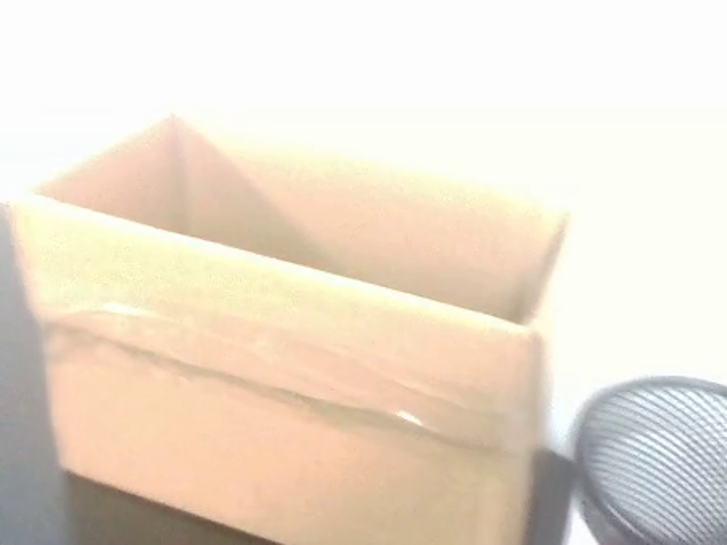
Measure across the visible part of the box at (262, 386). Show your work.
Physical size ≈ 16.8 cm
Edges: (217, 520), (341, 157)
Size in the image = √((341 - 217)² + (520 - 157)²) = 384 px
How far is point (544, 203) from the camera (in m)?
0.427
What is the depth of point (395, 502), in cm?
37.7
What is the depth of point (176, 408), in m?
0.399
